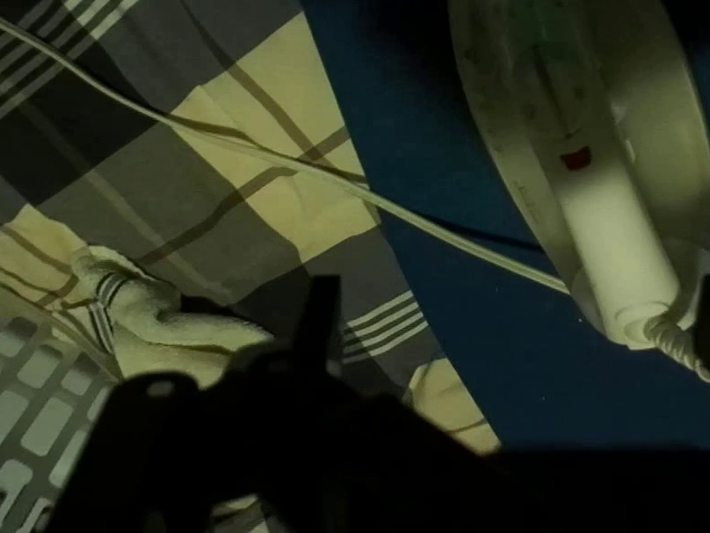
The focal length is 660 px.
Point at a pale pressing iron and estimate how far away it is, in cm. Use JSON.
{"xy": [569, 52], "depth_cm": 24.7}
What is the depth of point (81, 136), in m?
0.46
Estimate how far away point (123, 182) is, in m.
0.47
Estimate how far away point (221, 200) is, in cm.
48.4
